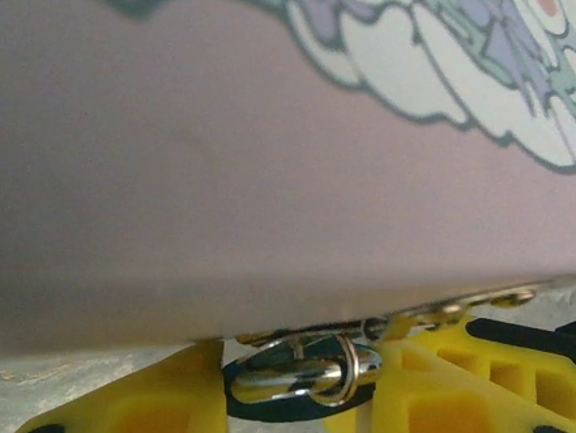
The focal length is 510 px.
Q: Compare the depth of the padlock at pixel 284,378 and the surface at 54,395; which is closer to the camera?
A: The padlock at pixel 284,378.
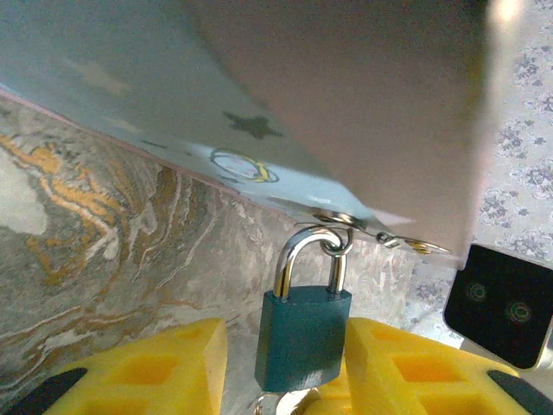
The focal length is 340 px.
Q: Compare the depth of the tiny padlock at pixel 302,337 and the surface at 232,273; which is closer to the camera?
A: The tiny padlock at pixel 302,337.
